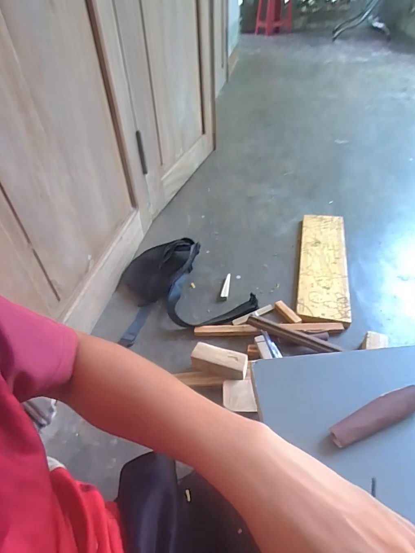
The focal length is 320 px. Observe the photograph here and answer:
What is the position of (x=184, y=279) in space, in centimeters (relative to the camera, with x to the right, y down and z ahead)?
(-5.7, 0.8, 81.3)

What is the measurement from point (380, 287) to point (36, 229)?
76.7 cm

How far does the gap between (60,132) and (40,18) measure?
17.4 centimetres

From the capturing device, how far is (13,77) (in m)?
0.470

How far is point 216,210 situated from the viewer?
1061mm

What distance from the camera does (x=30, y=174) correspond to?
0.508m

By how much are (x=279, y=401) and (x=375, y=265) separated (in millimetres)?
629

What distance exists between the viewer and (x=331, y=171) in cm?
124.0

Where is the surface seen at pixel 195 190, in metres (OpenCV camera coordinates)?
(-0.047, -0.322, 1.200)

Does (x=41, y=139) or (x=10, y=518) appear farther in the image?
(x=41, y=139)

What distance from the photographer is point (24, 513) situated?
252 mm

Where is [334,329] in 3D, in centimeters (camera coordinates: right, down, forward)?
(26.9, 11.3, 67.6)

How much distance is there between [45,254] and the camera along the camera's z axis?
55.2 cm

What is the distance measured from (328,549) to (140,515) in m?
0.220

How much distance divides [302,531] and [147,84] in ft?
3.784

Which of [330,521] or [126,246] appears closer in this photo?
[330,521]

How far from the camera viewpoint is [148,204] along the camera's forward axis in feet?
3.215

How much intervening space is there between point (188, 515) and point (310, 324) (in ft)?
1.442

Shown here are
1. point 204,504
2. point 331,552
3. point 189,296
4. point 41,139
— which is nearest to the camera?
point 331,552

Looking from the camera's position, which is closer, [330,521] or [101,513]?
[330,521]

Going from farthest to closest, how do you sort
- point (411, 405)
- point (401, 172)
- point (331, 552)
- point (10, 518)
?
point (401, 172)
point (411, 405)
point (10, 518)
point (331, 552)

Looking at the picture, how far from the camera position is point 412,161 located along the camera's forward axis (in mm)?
1387

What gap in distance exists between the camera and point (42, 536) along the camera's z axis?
25.3 centimetres
